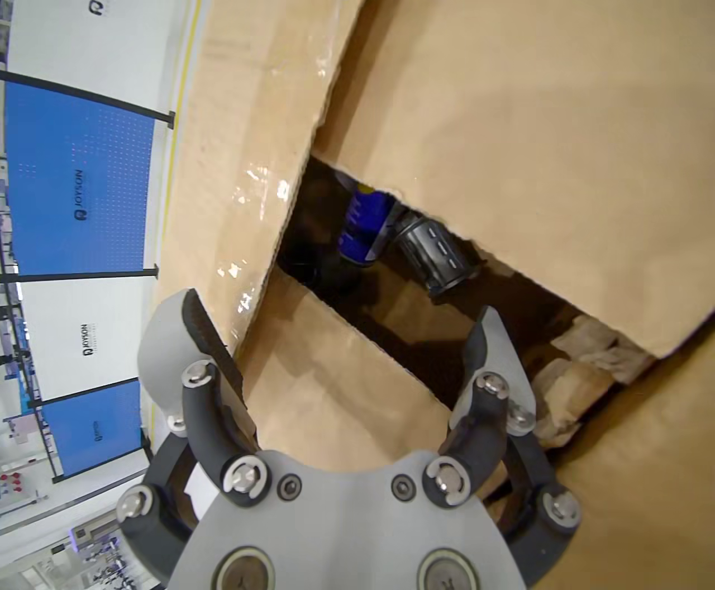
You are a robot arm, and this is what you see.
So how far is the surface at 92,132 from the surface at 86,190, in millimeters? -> Straight-line distance, the surface at 92,132 to the surface at 86,190: 441 millimeters.
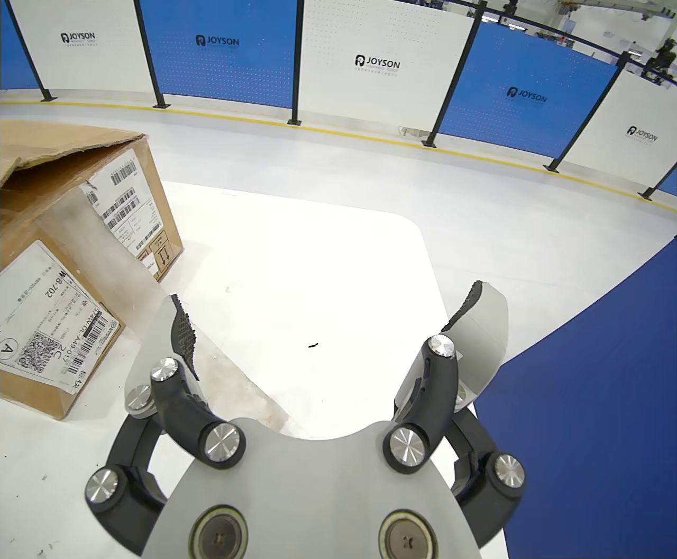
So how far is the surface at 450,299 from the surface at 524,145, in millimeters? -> Straight-line distance, the surface at 450,299 to the surface at 524,145: 2448 millimeters.
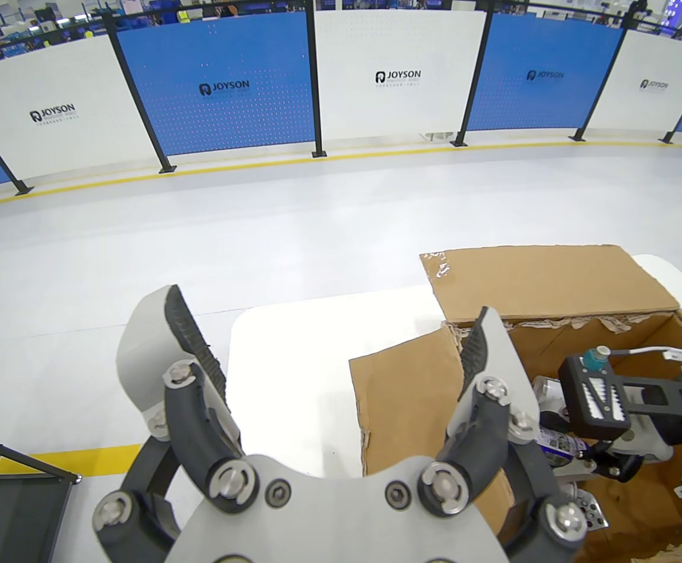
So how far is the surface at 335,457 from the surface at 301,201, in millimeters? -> Straight-line distance, the surface at 335,457 to the surface at 301,201: 2023 millimeters.
